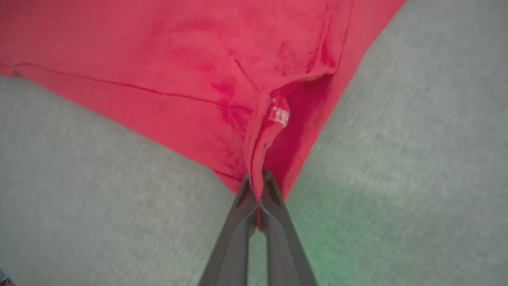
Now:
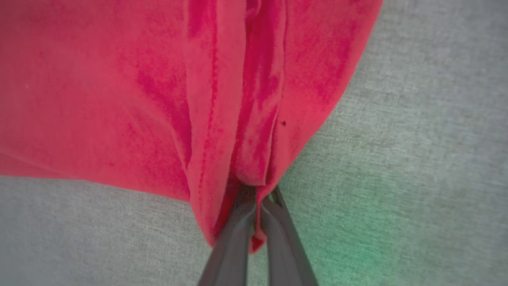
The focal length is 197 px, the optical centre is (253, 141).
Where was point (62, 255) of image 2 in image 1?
[59, 194]
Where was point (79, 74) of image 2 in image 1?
[163, 45]
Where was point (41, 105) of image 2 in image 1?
[115, 56]
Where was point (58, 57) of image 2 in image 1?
[150, 26]
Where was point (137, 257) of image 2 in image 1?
[141, 215]
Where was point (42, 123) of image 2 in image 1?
[108, 70]
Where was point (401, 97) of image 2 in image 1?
[401, 148]
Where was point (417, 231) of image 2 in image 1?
[391, 255]
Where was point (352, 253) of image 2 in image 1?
[336, 261]
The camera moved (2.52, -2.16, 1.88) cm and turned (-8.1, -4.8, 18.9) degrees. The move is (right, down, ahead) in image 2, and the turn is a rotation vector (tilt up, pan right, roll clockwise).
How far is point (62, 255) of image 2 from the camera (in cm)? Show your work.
In image 1: (59, 194)
Lens distortion: too large to triangulate
Estimated depth ≈ 12.8 cm
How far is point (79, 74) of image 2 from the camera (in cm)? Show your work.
In image 1: (163, 45)
Lens distortion: too large to triangulate
Estimated depth ≈ 9.9 cm
